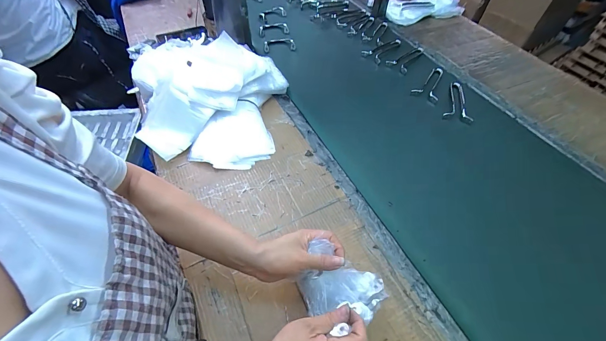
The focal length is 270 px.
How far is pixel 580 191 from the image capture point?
0.597 m

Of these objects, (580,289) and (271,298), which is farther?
(580,289)

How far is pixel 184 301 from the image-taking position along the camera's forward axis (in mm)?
357

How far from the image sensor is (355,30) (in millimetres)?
969

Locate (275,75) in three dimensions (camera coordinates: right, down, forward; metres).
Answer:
(-0.072, -0.250, 0.726)

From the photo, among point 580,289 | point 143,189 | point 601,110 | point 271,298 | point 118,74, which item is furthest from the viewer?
point 118,74

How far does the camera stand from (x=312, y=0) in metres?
1.134

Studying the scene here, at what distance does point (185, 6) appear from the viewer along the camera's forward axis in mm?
1093

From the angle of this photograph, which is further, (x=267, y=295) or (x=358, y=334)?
(x=267, y=295)

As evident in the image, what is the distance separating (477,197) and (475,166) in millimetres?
73

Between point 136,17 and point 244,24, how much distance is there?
0.491 m

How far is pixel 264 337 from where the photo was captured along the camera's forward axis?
0.403m

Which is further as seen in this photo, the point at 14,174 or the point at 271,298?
the point at 271,298

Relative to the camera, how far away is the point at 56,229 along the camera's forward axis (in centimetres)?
20.4

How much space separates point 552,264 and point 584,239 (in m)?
0.082

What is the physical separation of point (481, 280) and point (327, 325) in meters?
0.437

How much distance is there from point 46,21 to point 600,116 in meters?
1.686

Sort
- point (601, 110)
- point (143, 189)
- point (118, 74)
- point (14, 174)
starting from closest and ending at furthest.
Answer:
1. point (14, 174)
2. point (143, 189)
3. point (601, 110)
4. point (118, 74)

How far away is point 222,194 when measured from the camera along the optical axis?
55.0cm

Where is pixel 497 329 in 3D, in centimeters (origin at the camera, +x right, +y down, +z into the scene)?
(39.4, 32.1, 55.4)

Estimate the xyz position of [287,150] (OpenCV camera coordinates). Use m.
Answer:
(-0.036, -0.045, 0.624)

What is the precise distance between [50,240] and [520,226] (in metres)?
0.774

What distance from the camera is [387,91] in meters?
0.839
